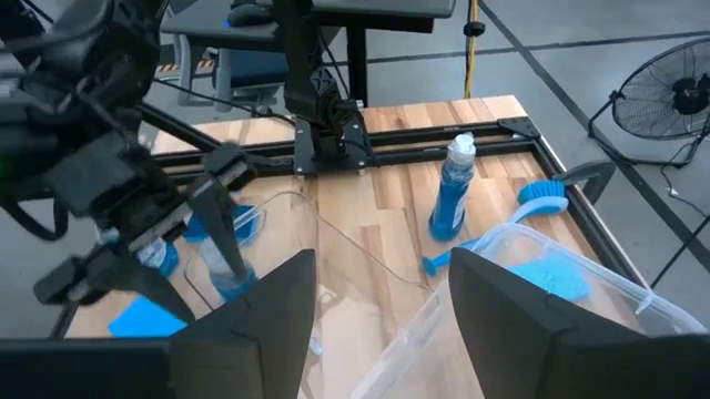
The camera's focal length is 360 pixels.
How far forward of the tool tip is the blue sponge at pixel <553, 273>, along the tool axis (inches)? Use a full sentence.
Counting only the direction the gripper points, the blue sponge at pixel <553, 273> is ahead of the jaw tips by 12.3 in.
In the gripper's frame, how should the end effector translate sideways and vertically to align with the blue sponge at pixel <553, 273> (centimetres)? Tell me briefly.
Move the gripper 25.4 cm right and 19.7 cm down.
